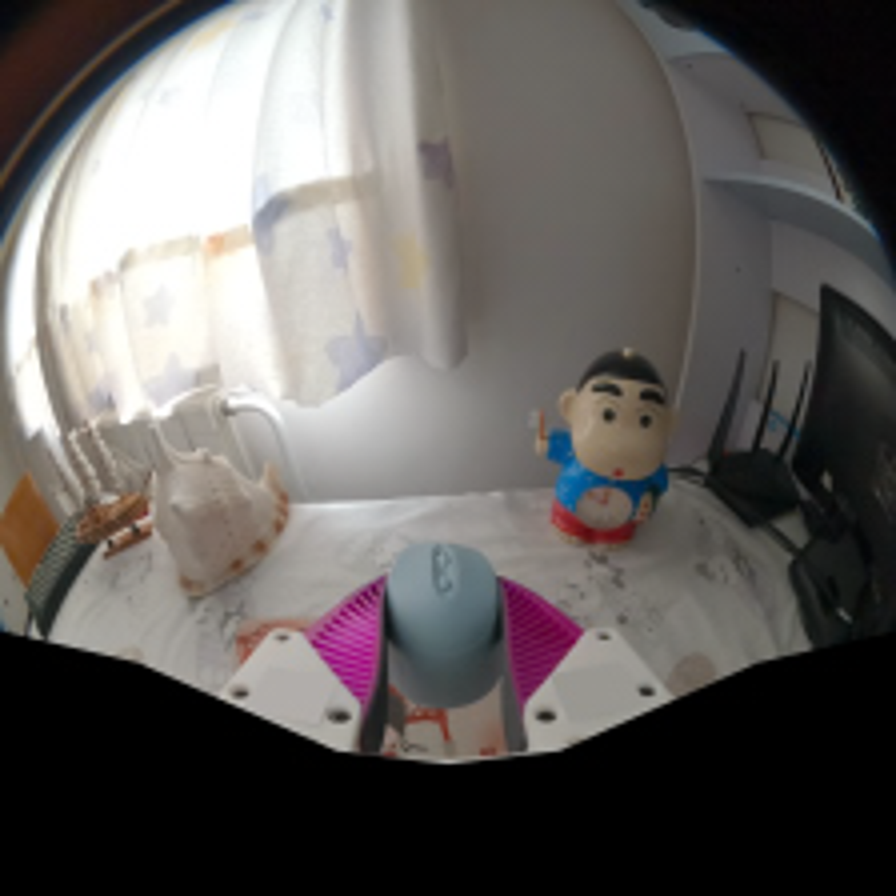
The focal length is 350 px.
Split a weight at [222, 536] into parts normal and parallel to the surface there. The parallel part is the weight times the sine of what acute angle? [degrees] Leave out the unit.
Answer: 89
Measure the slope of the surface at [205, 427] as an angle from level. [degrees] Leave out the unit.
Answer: 88
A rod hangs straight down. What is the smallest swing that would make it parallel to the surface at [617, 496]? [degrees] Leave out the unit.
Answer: 2
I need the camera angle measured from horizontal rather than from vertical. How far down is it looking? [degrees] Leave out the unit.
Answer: 34
